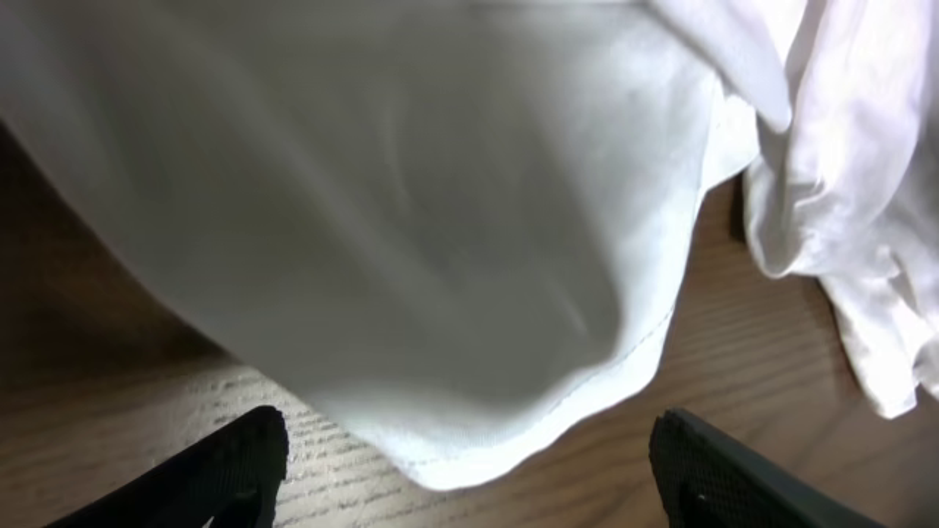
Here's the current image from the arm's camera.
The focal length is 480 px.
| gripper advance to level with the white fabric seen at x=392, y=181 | 35 millimetres |
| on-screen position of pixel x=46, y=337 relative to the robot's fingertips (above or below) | above |
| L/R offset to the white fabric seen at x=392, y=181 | 17 millimetres left |
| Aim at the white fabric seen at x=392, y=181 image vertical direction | up |
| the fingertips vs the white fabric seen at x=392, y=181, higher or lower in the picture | lower |
